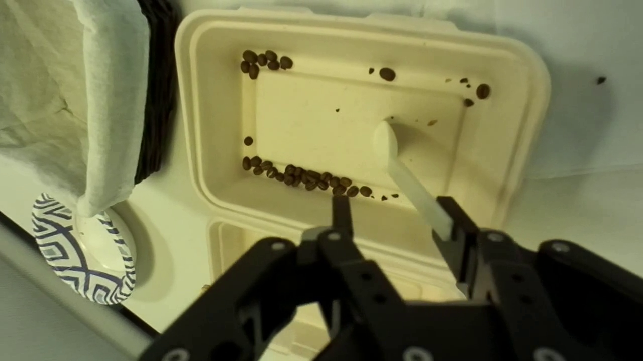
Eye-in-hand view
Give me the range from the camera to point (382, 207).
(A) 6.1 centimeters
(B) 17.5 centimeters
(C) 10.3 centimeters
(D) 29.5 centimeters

(D)

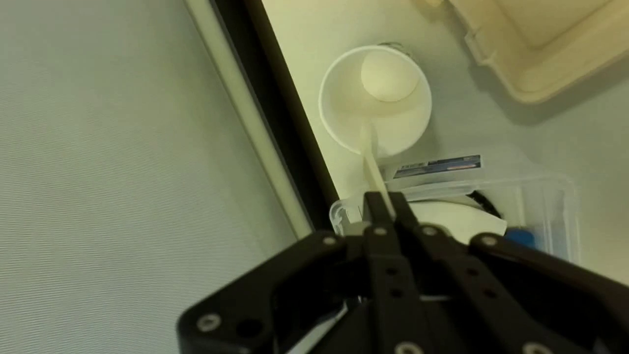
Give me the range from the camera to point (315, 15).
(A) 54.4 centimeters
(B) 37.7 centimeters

(B)

